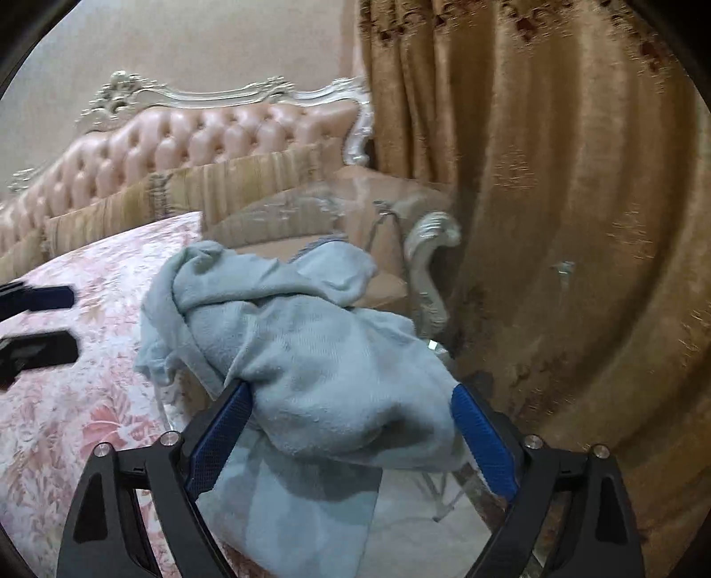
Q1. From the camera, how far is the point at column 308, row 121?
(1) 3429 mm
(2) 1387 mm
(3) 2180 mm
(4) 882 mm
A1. 4

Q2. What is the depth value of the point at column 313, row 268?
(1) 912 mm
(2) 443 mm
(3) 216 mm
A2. 3

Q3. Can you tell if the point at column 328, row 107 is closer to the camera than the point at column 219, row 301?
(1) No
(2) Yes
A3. 1

